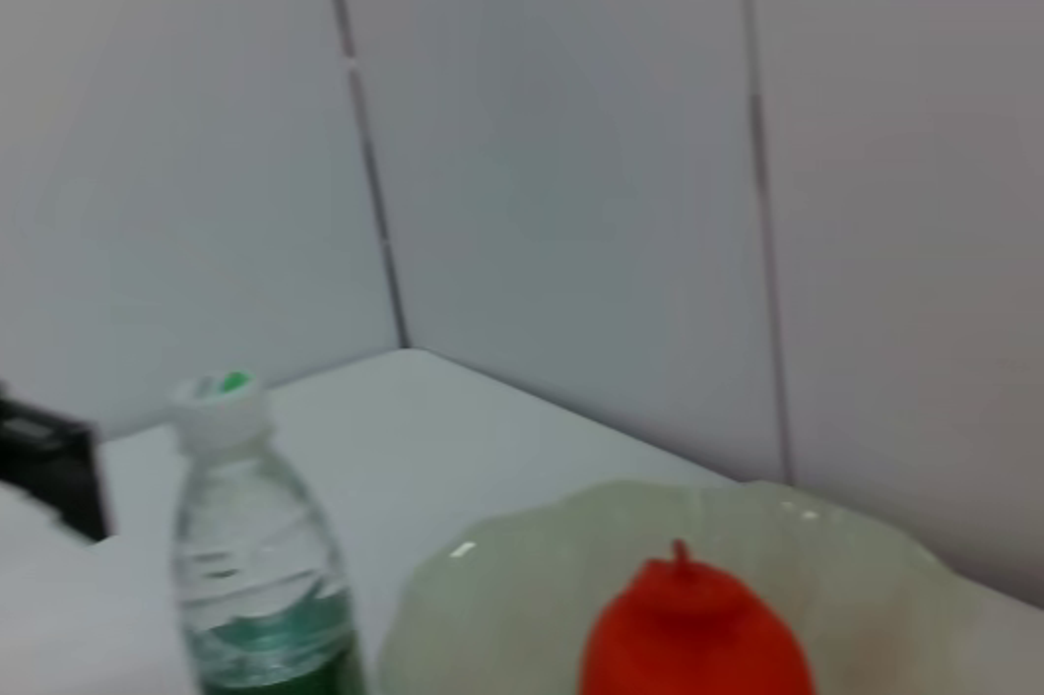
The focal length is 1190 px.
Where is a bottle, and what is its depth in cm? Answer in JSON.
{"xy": [259, 571], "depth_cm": 39.2}
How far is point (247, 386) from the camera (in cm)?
38.8
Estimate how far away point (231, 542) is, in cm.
39.1
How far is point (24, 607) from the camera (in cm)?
64.9
